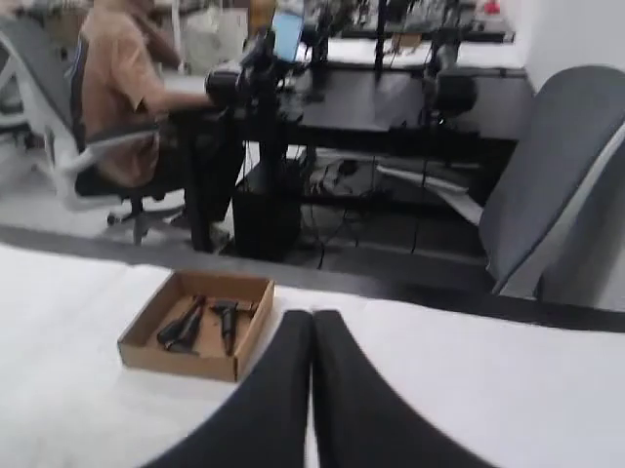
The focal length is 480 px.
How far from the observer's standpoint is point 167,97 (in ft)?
5.158

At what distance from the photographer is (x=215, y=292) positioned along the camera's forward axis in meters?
0.712

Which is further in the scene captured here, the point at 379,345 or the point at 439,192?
the point at 439,192

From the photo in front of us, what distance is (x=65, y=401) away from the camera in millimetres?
554

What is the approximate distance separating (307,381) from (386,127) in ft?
4.746

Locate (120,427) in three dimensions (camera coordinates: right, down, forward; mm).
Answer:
(-209, 232, 522)

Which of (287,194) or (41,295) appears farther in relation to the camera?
(287,194)

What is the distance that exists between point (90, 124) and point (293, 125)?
77.1 cm

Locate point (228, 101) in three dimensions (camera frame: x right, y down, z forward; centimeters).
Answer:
(-22.1, -28.7, 123.6)

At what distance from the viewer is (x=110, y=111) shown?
5.662 feet

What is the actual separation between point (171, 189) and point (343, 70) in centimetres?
96.8

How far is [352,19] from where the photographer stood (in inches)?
91.99

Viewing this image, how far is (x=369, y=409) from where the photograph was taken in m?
0.075

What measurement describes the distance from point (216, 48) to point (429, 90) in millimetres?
4469

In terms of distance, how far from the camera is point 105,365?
1.980 ft

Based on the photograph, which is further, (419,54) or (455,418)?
(419,54)

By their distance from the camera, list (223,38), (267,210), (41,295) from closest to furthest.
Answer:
(41,295) → (267,210) → (223,38)

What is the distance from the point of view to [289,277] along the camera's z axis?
0.778m

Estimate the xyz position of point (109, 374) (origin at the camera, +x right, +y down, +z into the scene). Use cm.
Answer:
(-24.9, 19.8, 58.9)

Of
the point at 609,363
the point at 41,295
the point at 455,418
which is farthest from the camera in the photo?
the point at 41,295

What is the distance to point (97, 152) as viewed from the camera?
5.692 ft

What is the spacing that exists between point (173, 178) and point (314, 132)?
27.07 inches

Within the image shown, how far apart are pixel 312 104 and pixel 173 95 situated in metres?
0.475
